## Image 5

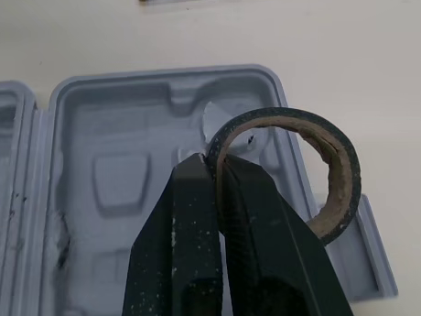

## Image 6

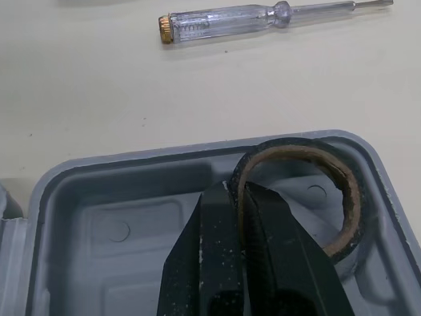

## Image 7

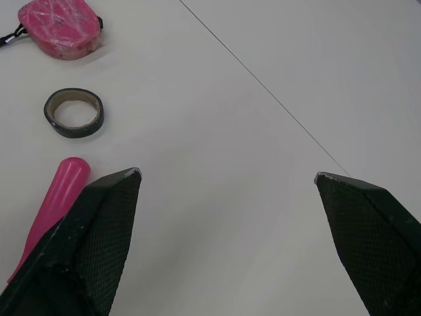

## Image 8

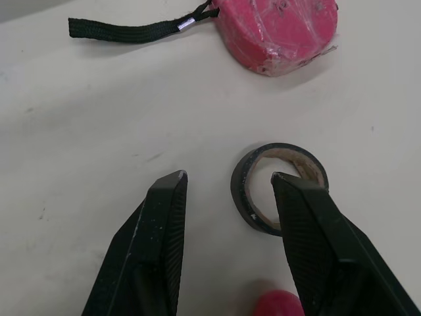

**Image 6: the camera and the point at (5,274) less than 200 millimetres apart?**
Yes.

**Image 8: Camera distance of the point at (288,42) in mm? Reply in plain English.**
The camera is separated from the point at (288,42) by 118 millimetres.

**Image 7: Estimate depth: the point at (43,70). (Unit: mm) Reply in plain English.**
The camera sees the point at (43,70) at a depth of 217 millimetres.

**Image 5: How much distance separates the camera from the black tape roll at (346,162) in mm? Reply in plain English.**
From where the picture was taken, the black tape roll at (346,162) is about 91 millimetres away.

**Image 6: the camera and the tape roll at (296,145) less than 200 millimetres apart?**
Yes.

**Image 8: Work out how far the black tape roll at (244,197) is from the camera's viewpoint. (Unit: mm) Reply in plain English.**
The depth of the black tape roll at (244,197) is 106 millimetres.

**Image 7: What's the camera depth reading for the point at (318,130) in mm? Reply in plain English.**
The point at (318,130) lies at roughly 288 millimetres from the camera.

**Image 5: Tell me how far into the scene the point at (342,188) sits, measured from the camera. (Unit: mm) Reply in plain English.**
The camera is separated from the point at (342,188) by 91 millimetres.

